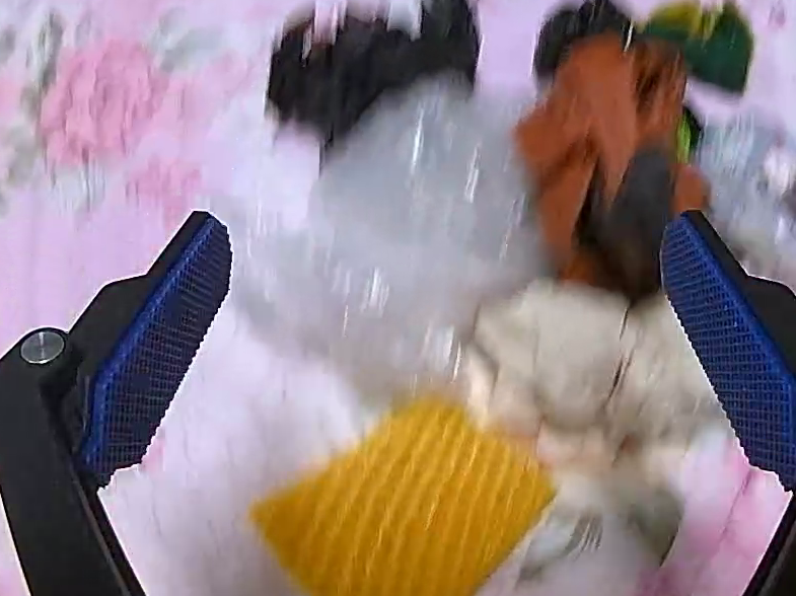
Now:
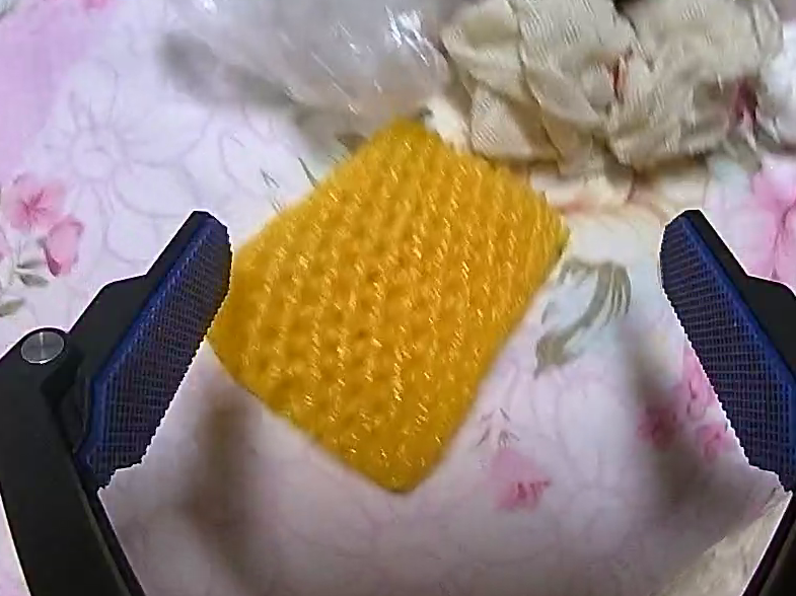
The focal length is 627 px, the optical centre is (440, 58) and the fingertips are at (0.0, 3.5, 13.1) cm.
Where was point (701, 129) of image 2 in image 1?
[688, 412]
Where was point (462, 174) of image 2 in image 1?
[479, 440]
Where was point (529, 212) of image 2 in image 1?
[530, 470]
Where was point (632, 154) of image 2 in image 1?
[622, 431]
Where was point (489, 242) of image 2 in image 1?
[493, 495]
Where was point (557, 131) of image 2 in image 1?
[561, 409]
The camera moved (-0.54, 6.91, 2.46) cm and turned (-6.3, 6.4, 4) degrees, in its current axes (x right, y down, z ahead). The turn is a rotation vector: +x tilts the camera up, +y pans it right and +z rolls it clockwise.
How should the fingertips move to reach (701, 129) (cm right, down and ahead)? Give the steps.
In image 1: (688, 412)
Lens distortion: too large to triangulate
Estimated depth: about 15.8 cm
Right of the camera: about 7.0 cm
Down from the camera: about 1.9 cm
From the fingertips = (right, down, depth) - fingertips = (7.0, 1.9, 15.8) - (0.0, 3.5, 13.1) = (7.0, -1.6, 2.7) cm
Between the fingers? no
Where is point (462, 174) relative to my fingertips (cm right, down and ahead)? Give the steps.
In image 1: (479, 440)
Lens distortion: too large to triangulate
Estimated depth: about 14.9 cm
Right of the camera = (x - centre x) * depth / focal length = (462 - 440) * 14.9 / 627 = 0.5 cm
Down from the camera = (y - centre y) * depth / focal length = (174 - 58) * 14.9 / 627 = 2.8 cm
From the fingertips = (right, down, depth) - fingertips = (0.5, 2.8, 14.9) - (0.0, 3.5, 13.1) = (0.5, -0.7, 1.8) cm
Between the fingers? no
